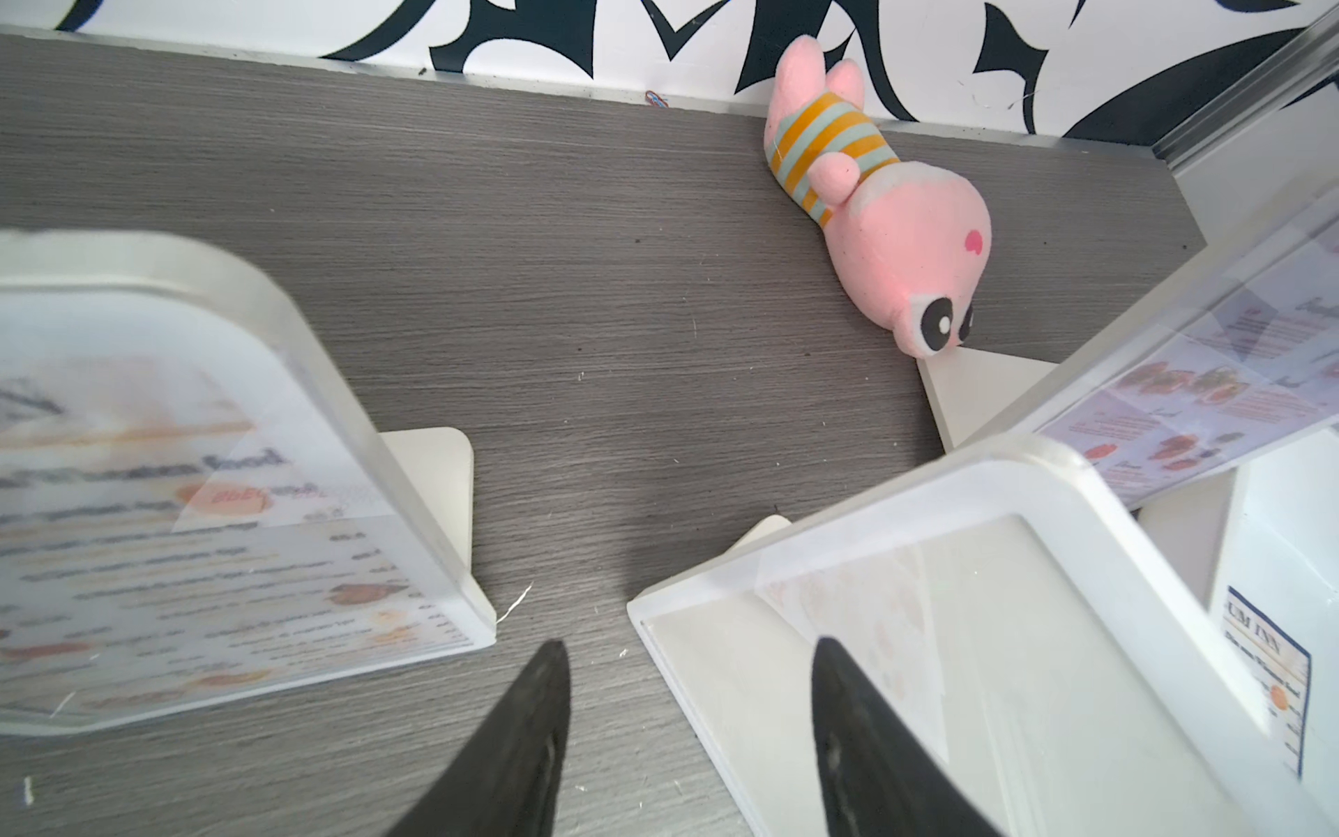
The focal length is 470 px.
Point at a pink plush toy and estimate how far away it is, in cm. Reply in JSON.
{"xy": [904, 219], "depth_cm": 27.8}
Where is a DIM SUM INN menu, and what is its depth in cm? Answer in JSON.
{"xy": [1188, 411], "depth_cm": 24.2}
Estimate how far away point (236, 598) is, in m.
0.13
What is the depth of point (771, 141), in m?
0.34
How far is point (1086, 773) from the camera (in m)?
0.10
